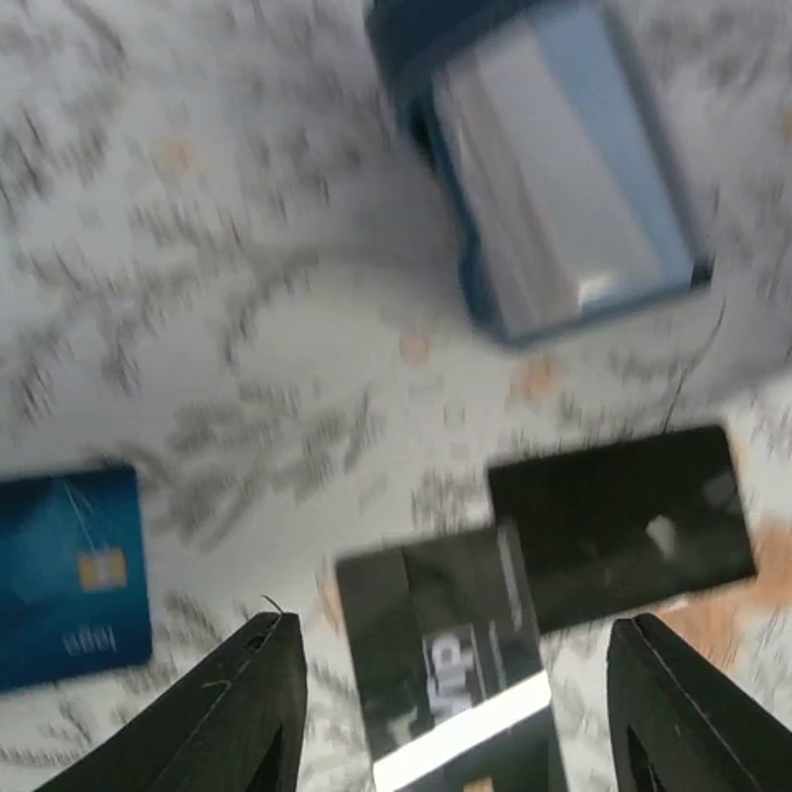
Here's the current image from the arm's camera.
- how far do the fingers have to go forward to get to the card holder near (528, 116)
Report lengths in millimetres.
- That'd be 154 millimetres.
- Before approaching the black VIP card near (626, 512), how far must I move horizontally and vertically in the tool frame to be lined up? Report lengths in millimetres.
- The alignment correction needed for the black VIP card near (626, 512) in the gripper frame is 53 millimetres to the right and 56 millimetres down.
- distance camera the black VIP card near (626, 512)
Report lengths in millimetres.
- Its depth is about 223 millimetres.
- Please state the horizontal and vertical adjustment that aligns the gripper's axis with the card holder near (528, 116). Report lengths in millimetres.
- I'd say 20 millimetres to the right and 57 millimetres up.
